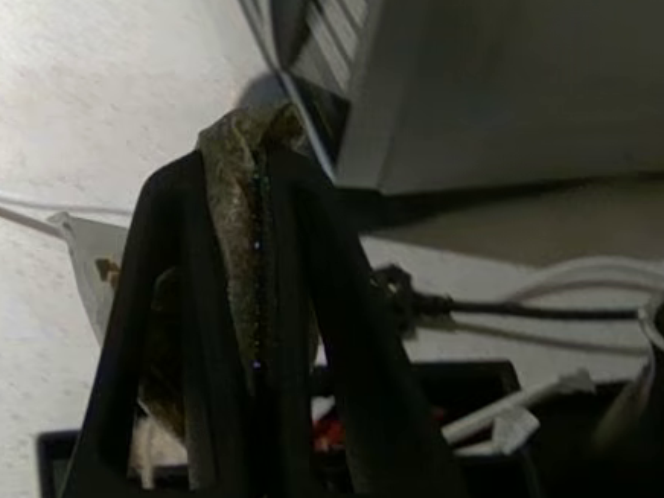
[INFO] est. distance the surface at 498,253 to the surface at 35,110 (millimeters): 297
[INFO] the surface at 640,408 compared to the surface at 113,19, nearer: surface at 640,408
[INFO] distance to the surface at 142,57 minus distance to the surface at 641,31 (millimeters): 113
